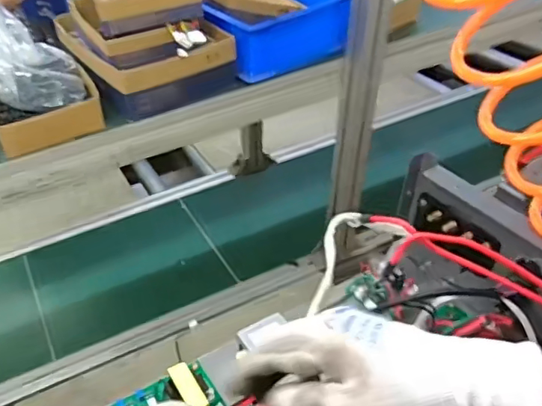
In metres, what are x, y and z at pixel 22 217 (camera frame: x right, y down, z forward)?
(-0.590, 0.033, 1.158)

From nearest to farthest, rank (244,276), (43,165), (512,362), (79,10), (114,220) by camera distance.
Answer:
(512,362), (43,165), (79,10), (244,276), (114,220)

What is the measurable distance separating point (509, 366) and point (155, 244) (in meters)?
0.89

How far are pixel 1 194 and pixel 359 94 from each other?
1.777 ft

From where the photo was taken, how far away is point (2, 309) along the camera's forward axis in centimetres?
107.8

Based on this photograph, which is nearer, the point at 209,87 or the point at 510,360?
the point at 510,360

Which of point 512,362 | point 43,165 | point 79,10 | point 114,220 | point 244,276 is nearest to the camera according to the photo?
point 512,362

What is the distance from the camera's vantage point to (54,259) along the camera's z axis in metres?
1.04

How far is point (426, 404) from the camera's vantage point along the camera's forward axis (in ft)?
0.94

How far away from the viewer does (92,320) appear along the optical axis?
3.062 feet

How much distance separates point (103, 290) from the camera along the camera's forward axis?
0.98 metres

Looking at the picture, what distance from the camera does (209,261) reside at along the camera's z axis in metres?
1.05

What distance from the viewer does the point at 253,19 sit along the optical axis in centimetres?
78.7

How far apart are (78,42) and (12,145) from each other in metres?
0.20

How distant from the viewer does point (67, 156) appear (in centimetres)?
64.5

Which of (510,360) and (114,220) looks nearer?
(510,360)

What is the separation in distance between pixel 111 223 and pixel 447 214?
795 millimetres

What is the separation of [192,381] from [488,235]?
1.029 ft

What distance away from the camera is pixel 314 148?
4.348 feet

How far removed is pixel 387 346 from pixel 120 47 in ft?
1.70

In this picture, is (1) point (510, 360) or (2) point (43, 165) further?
(2) point (43, 165)

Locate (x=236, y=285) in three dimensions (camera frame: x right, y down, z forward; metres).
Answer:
(-0.069, 0.161, 0.991)

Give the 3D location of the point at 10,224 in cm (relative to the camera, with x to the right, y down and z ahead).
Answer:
(-61.6, 5.1, 114.8)
